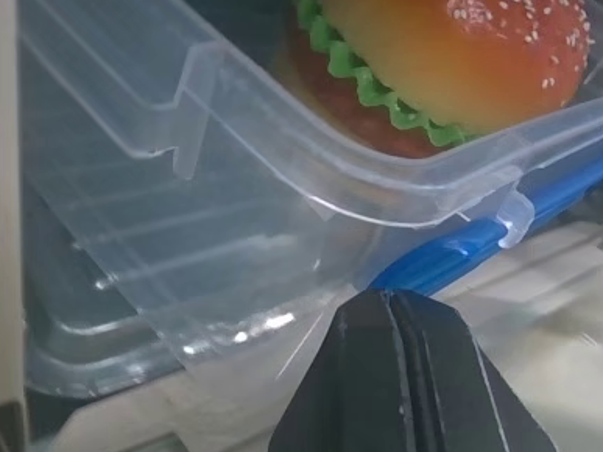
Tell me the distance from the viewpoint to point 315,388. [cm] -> 7.0 centimetres
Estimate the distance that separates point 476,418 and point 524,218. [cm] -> 8.3 centimetres
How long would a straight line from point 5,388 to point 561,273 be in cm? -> 16.8 centimetres
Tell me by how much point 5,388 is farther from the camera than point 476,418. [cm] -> 4.0 centimetres
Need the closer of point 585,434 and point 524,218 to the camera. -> point 524,218
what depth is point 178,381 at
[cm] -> 13.7 centimetres
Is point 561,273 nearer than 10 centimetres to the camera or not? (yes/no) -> no
